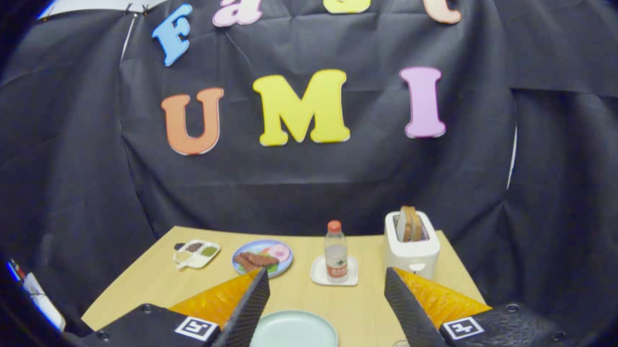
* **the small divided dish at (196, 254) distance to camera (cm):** 73.7
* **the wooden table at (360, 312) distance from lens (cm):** 47.6
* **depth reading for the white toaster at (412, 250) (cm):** 47.9
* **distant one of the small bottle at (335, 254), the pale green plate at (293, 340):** small bottle
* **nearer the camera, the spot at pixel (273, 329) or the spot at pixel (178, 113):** spot at pixel (273, 329)
